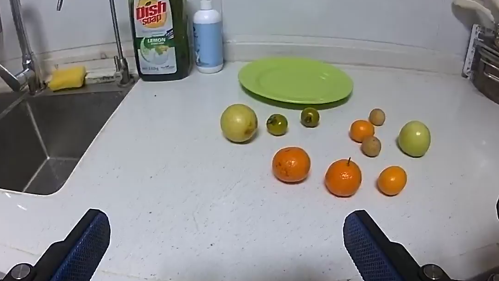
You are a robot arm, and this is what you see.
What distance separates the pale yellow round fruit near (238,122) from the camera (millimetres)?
357 millimetres
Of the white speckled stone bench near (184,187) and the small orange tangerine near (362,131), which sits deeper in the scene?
the small orange tangerine
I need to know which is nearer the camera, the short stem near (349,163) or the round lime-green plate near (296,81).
the short stem
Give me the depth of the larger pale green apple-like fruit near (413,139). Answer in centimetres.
32 centimetres
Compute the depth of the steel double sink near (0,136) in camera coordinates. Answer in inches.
20 inches
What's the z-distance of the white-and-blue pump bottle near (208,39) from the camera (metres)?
0.55 metres
